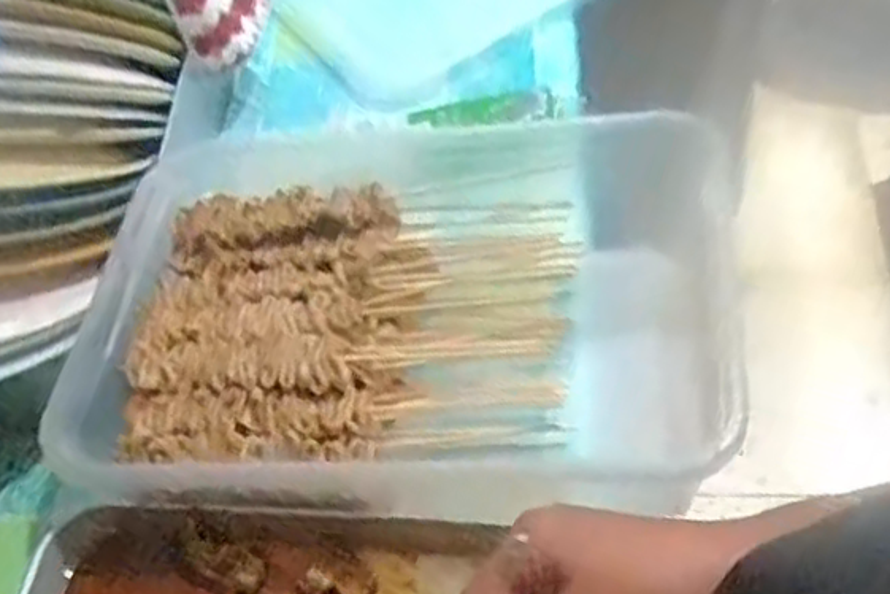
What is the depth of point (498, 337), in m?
0.562
